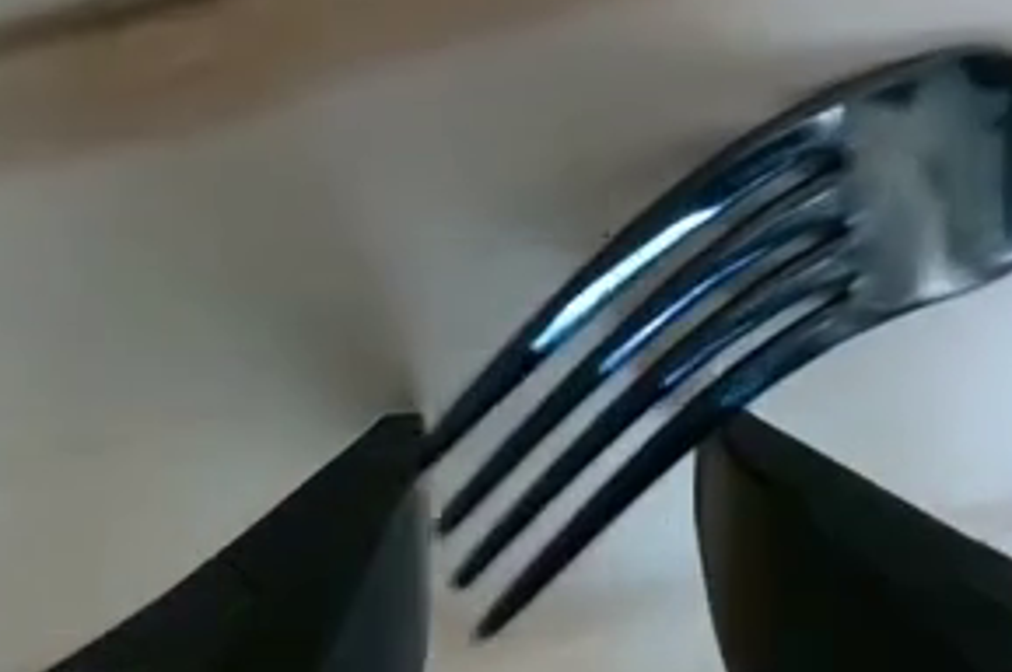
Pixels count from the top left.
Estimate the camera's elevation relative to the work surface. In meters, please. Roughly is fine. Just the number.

0.09

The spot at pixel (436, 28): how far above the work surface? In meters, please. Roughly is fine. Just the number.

0.00

